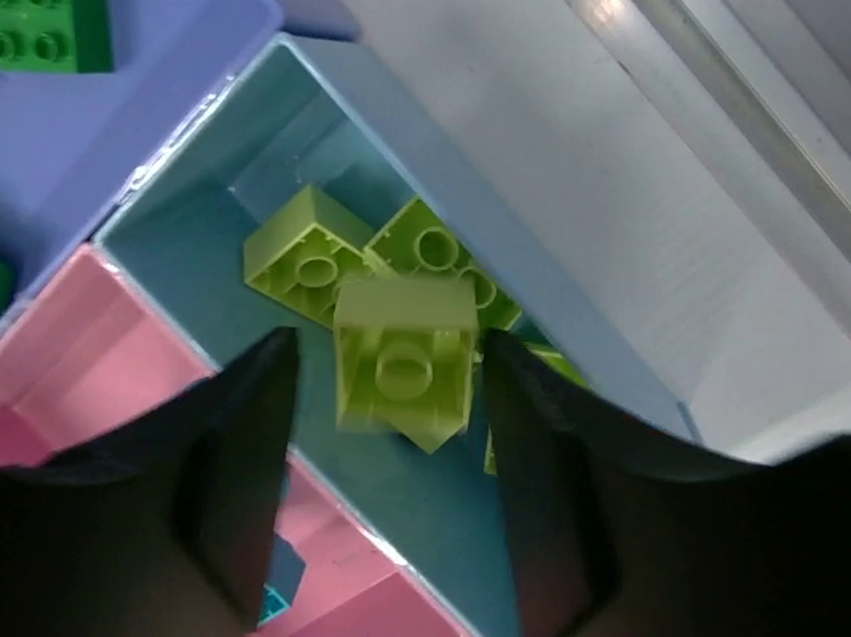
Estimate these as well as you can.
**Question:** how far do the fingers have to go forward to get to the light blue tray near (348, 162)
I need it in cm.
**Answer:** 7.7 cm in the pointing direction.

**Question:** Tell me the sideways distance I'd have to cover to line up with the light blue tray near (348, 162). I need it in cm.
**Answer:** Roughly 1.4 cm to the left.

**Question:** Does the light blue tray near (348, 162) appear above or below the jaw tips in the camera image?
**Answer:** In the camera image, the light blue tray near (348, 162) is above the jaw tips.

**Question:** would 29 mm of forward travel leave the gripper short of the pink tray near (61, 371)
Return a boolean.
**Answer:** True

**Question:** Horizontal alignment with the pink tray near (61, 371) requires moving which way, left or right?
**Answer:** From what I can see, left.

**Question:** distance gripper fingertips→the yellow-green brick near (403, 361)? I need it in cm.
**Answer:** 1.6 cm in a straight line.

